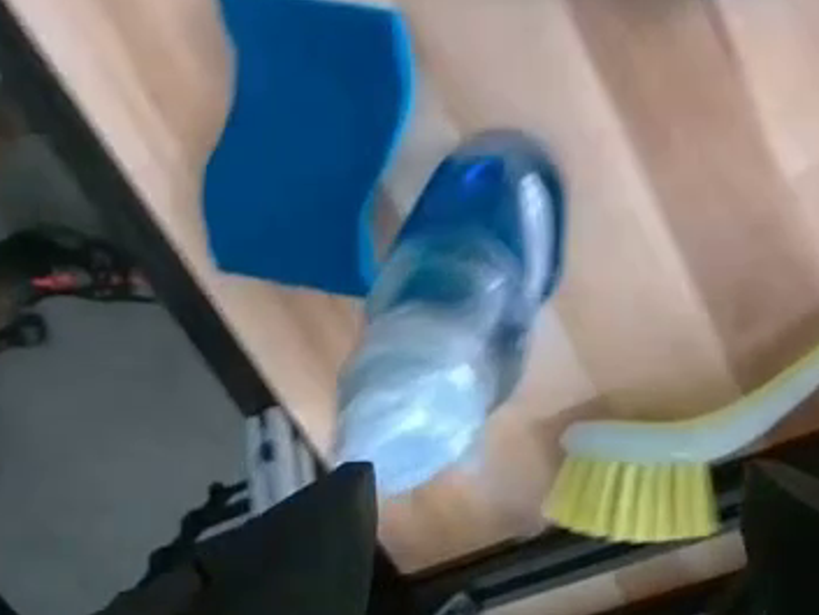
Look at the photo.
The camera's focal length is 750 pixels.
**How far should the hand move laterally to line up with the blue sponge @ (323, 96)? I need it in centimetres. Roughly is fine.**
left by 7 cm

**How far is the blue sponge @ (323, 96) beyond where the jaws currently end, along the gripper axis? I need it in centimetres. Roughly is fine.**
roughly 19 cm

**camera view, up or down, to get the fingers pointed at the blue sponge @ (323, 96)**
up

